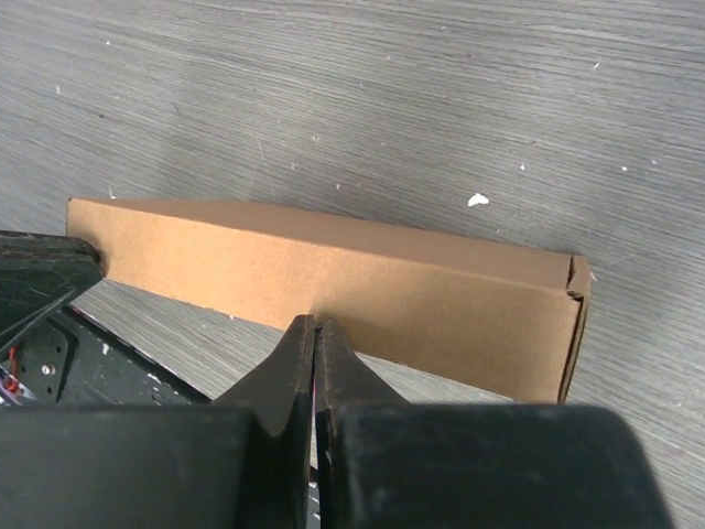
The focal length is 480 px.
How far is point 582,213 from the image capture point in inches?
9.16

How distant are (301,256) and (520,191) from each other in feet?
0.475

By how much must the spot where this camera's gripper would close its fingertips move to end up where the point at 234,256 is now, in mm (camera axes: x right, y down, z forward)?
(-25, -23, 1)

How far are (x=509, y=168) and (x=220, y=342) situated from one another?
0.694 ft

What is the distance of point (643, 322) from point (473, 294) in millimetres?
142

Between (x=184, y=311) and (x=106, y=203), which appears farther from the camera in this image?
(x=184, y=311)

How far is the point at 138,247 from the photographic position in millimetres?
169

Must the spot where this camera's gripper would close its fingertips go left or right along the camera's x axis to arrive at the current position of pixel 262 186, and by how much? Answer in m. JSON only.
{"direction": "left", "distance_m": 0.045}

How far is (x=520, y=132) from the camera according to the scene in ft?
0.792

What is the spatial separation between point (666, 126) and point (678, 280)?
0.225ft

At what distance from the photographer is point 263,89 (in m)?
0.297

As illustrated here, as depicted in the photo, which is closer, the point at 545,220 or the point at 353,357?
the point at 353,357

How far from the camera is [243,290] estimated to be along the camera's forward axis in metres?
0.150

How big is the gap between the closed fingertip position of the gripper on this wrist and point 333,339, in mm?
30

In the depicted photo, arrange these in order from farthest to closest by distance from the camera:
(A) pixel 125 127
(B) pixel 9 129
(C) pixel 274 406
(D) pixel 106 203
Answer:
1. (B) pixel 9 129
2. (A) pixel 125 127
3. (D) pixel 106 203
4. (C) pixel 274 406

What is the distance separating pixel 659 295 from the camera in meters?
0.223

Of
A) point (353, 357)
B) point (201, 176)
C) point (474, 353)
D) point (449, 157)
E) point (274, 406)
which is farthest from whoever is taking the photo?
point (201, 176)

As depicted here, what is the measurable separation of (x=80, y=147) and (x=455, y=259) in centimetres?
34.1

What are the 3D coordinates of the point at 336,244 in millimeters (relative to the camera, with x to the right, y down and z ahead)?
(-5, -6, 148)

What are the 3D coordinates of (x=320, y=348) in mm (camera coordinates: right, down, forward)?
(-8, 21, 116)

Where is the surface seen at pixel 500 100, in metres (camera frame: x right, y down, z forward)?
(0.074, -0.082, 0.244)

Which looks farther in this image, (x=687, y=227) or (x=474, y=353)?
(x=687, y=227)

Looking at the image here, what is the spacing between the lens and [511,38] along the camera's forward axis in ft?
0.790

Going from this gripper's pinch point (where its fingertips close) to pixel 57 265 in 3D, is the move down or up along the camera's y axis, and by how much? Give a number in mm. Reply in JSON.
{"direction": "up", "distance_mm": 20}

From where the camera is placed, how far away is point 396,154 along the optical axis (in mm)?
266

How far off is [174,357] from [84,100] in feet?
0.703

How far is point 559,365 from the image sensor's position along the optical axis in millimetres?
123
